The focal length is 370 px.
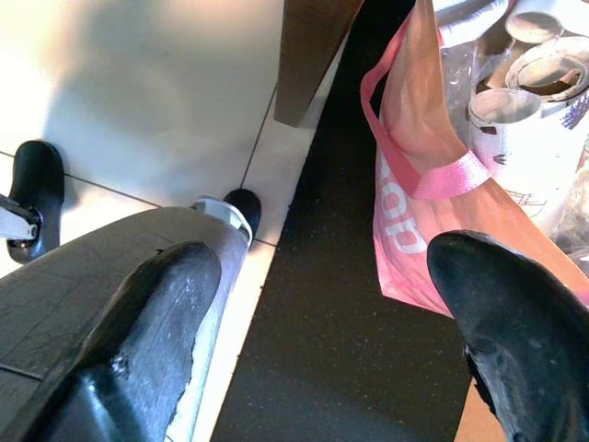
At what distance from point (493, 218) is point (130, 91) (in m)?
0.553

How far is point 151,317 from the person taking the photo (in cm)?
6.6

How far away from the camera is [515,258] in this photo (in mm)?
74

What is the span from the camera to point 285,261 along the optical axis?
60.1 centimetres

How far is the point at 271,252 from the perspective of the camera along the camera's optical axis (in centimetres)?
60.5

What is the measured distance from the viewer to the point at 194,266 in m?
0.086

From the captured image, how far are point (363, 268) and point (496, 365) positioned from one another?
1.760 feet

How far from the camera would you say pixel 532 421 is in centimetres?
6.5

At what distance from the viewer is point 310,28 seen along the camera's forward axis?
0.758 feet

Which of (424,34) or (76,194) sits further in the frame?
(76,194)

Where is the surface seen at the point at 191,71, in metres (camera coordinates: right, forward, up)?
(-0.165, 0.585, 0.226)

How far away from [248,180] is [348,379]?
1.194 feet

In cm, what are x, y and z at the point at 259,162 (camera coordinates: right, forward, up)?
(-6.0, 59.9, 8.4)

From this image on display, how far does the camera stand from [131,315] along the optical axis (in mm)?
63

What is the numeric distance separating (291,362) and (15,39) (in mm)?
659

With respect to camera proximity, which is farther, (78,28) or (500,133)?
(78,28)

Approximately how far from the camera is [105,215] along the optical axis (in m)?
0.603

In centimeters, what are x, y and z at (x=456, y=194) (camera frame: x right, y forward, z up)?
(10.3, 24.0, 1.3)

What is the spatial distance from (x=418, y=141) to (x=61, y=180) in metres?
0.571

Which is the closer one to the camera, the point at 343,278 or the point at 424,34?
the point at 424,34

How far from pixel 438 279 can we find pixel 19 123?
683 mm
